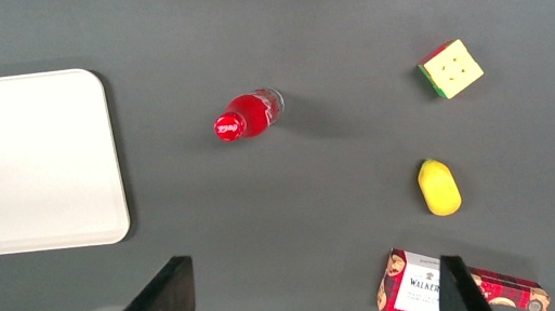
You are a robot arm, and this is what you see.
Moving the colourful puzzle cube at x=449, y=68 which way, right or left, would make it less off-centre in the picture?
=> Left
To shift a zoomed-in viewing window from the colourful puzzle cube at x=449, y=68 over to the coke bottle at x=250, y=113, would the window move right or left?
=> Left
